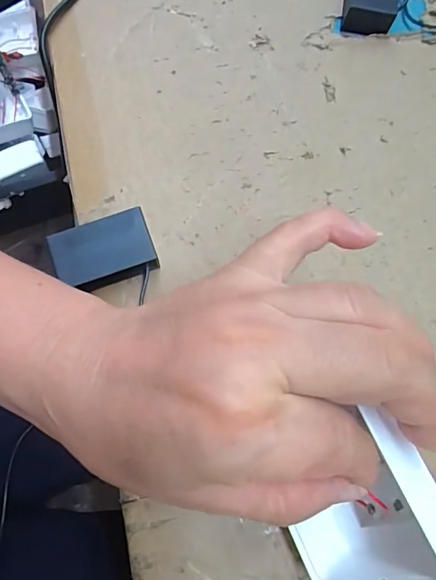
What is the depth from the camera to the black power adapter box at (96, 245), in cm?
21.5
